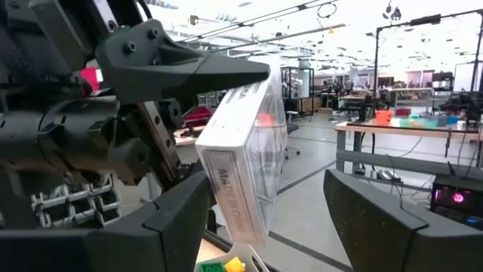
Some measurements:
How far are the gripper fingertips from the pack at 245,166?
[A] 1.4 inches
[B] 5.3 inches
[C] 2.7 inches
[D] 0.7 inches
D
